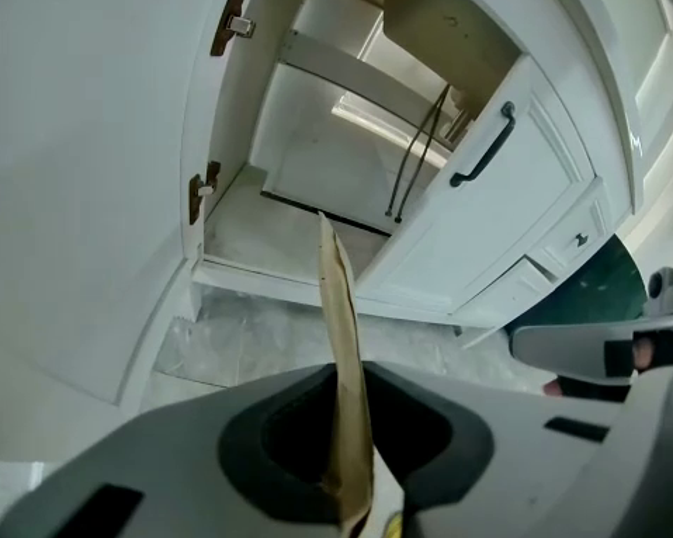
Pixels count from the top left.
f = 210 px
Tell me how far into the scene the open under-sink cabinet seen at [322, 180] sits, measured from the camera.
=> 679 millimetres
Can you tell how far the spot at [377, 207] is from the camera?
=> 771 millimetres
Report the depth difference of the spot at [373, 86] with respect to the spot at [187, 121].
=> 305 millimetres
Depth to the spot at [229, 395], please.
=> 68 millimetres
What's the camera depth reading for the spot at [464, 371]?
=> 657 millimetres
What is the distance between the open under-sink cabinet seen at [322, 180] and the spot at [229, 395], measured point to point?
=> 702 millimetres
I want to know how far the spot at [298, 148] is from the camera.
=> 588 millimetres
